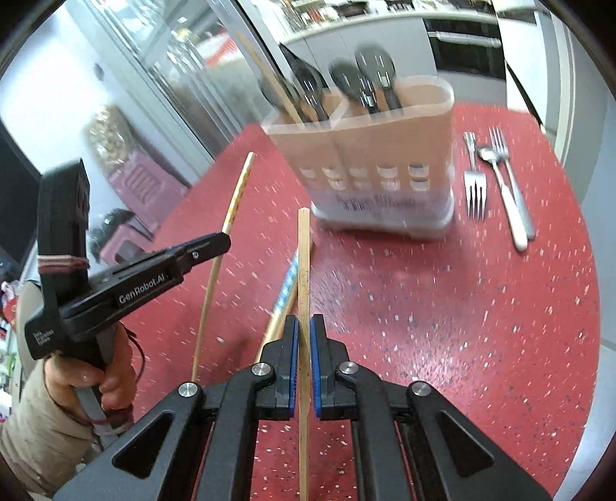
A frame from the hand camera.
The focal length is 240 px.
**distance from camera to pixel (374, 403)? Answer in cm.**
Its depth is about 6.0 centimetres.

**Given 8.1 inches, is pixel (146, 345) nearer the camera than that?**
no

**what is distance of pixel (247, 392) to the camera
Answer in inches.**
It's about 2.6 inches away.

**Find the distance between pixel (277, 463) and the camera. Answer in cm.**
15.5 centimetres or so.

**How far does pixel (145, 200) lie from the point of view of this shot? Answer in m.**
I'd say 1.227 metres.

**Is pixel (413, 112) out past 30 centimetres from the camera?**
no

